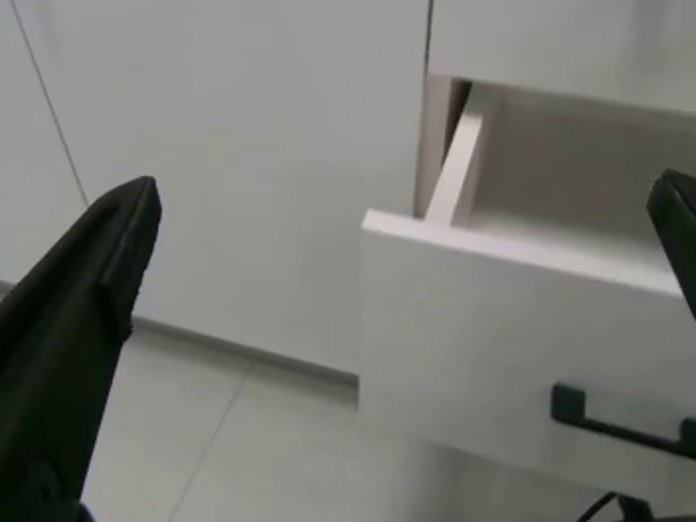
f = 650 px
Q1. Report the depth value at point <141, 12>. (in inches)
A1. 21.6 in

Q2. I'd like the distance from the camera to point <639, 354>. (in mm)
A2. 381 mm

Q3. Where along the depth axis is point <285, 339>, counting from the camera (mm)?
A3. 788 mm

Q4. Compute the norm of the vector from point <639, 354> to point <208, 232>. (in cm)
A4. 46.8 cm

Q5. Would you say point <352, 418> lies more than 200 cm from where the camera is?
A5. No

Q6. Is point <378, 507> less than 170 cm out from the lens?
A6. Yes

